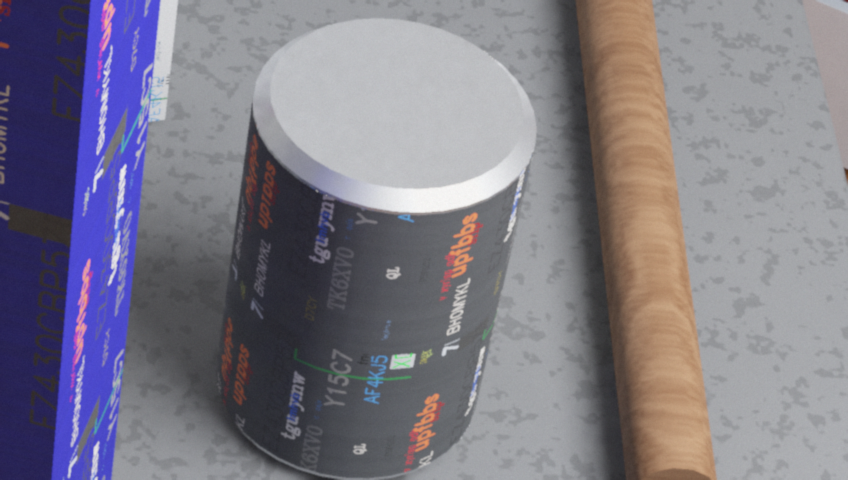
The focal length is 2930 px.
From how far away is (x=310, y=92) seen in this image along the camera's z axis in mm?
752

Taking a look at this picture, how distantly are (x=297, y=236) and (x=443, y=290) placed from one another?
0.041 metres

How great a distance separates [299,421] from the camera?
0.789m

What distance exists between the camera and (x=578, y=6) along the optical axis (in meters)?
0.947

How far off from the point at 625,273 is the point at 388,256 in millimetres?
127

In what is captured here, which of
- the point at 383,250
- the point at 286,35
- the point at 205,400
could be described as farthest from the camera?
the point at 286,35

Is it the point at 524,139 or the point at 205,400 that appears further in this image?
the point at 205,400

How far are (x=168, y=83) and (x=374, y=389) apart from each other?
0.516 feet

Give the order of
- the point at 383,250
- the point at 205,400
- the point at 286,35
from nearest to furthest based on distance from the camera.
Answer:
the point at 383,250 < the point at 205,400 < the point at 286,35

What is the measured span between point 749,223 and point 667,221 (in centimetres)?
5.0

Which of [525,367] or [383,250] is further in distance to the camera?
[525,367]

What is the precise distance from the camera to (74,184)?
578 millimetres

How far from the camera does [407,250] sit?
2.430ft

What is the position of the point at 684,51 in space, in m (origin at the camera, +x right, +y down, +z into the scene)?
(0.085, -0.062, 0.961)

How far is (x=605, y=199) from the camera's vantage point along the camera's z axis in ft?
2.875

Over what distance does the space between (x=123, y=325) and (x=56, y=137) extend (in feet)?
0.381

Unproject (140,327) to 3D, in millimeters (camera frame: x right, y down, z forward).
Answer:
(-81, 25, 837)

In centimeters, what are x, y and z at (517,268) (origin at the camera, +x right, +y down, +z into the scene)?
(2.8, 0.9, 87.6)

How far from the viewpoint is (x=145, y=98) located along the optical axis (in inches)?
24.81

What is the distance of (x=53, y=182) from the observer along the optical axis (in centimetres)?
57.9

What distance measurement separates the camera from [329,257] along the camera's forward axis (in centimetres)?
74.6

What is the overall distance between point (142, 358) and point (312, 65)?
0.116 meters
